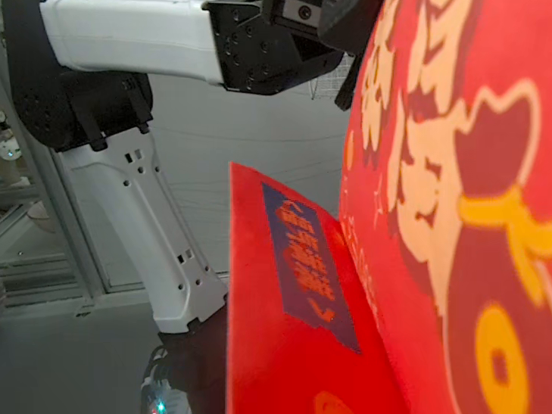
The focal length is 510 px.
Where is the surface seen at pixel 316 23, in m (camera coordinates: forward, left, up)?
(0.273, -0.023, 0.088)

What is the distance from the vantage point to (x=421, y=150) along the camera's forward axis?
109mm

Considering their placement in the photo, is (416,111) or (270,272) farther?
(270,272)

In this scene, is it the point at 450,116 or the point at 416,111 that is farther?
the point at 416,111

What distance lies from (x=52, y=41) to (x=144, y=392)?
1.270 feet

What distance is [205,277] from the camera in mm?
589

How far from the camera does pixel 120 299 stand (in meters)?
0.95

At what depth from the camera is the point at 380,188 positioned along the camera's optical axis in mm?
142

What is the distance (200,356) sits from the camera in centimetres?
59.3

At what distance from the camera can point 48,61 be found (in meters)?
0.50

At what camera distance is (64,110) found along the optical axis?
0.52 m

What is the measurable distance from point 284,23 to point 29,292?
855 millimetres

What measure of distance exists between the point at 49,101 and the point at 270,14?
29.2cm

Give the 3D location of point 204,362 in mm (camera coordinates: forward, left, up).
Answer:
(595, 68, -156)

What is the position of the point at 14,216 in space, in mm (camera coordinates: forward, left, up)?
(1275, 499, -23)

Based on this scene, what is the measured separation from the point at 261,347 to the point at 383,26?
0.11 metres

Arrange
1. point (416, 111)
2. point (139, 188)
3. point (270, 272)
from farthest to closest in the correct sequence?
point (139, 188)
point (270, 272)
point (416, 111)

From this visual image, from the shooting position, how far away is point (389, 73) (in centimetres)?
14.9

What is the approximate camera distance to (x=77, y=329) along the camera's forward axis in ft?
2.94

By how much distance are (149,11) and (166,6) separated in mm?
15

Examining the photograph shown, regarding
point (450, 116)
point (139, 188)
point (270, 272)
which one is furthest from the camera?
point (139, 188)
